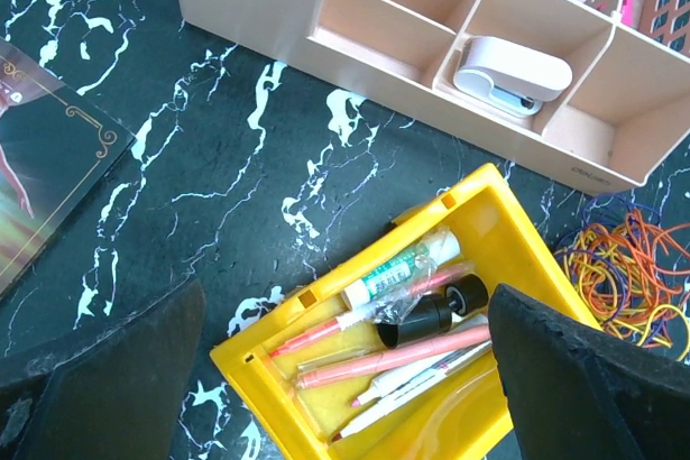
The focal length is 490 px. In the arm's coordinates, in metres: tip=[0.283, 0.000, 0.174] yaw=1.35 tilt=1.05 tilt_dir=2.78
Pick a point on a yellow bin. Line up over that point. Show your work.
Yellow bin: at (410, 342)
Spot straight below the gripper: (301, 297)
Offset right in the picture ≈ 0.073 m
Offset up in the picture ≈ -0.026 m
Picture right, in the arm's axes = (cos(yaw), sin(yaw)) = (cos(1.35), sin(1.35)) = (0.219, 0.976)
Picture up, in the arm's axes = (-sin(yaw), cos(yaw)) = (-0.976, 0.219)
Move = offset right * picture right + offset up * picture up = 0.073 * (0.219, 0.976) + (-0.026) * (-0.976, 0.219) = (0.041, 0.066) m
New position = tip + move = (0.283, 0.000) + (0.041, 0.066) = (0.324, 0.066) m
Distance to move = sqrt(0.041^2 + 0.066^2) = 0.078 m
Lined up already (within 0.02 m)? 0.078 >= 0.02, so no
